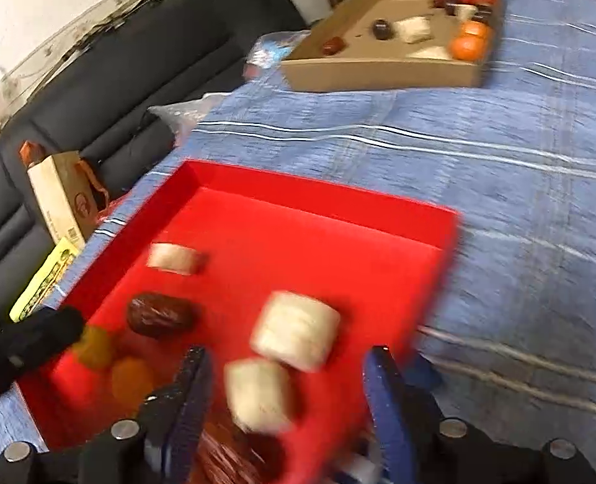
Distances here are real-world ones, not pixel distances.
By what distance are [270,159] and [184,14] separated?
960 mm

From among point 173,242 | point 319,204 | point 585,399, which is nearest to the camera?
point 585,399

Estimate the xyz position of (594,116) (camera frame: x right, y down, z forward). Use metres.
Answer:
(0.234, -0.101, 0.221)

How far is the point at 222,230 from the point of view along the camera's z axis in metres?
0.280

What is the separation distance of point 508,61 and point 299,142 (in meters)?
0.229

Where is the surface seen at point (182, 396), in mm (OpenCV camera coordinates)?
(-27, 37, 83)

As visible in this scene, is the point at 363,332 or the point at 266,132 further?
the point at 266,132

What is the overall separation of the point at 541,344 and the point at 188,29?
117.4cm

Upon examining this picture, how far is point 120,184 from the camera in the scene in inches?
37.43

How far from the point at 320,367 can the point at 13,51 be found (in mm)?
1334

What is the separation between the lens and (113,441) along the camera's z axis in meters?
0.064

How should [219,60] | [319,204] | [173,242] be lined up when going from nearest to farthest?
1. [319,204]
2. [173,242]
3. [219,60]

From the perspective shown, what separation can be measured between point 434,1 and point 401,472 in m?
0.541

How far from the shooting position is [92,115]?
92.2 cm

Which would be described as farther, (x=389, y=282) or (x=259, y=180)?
(x=259, y=180)

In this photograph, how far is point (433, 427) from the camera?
7.6cm

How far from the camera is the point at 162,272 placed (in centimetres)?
27.3

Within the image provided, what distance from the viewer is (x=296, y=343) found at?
0.553ft

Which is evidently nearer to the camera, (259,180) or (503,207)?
(503,207)

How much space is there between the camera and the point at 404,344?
0.156 m

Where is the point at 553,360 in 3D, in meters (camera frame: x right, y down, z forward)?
(0.120, 0.054, 0.142)

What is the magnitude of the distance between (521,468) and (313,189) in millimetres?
197

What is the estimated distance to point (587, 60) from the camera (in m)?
0.271
